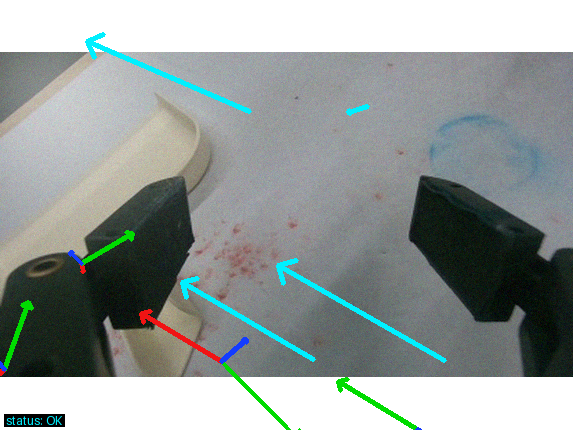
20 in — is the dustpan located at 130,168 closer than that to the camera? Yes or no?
Yes.

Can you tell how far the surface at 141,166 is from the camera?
8.6 in.

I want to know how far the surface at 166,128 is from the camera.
9.0 in.

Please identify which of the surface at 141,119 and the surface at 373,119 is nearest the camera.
The surface at 373,119.

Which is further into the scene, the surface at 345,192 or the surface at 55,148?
The surface at 55,148.

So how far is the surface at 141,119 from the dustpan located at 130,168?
2.2 in.

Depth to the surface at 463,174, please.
5.7 in.

